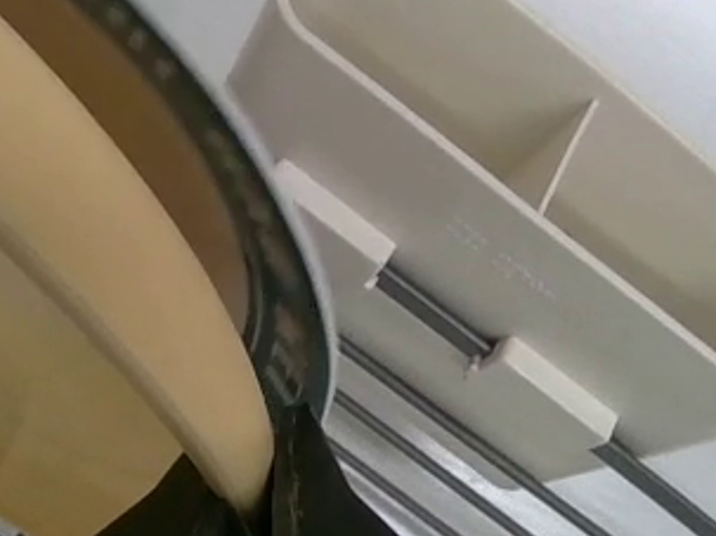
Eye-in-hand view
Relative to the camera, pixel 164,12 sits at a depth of 30.6cm.
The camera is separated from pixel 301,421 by 13.3cm.
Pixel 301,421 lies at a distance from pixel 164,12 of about 21.0cm.
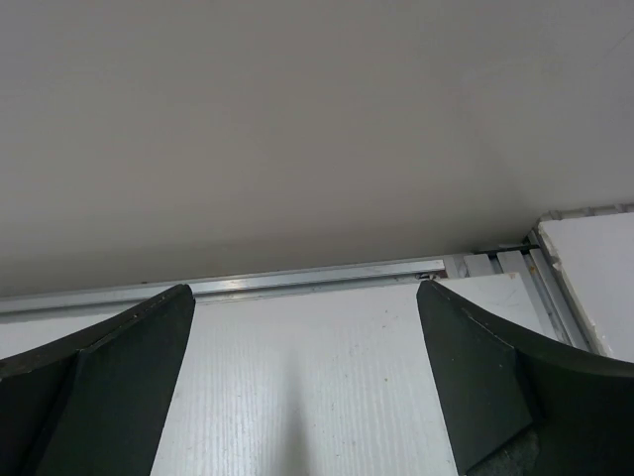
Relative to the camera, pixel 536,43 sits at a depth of 21.1cm.
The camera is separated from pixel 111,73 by 19.9cm.
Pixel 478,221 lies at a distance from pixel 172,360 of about 29.4cm.
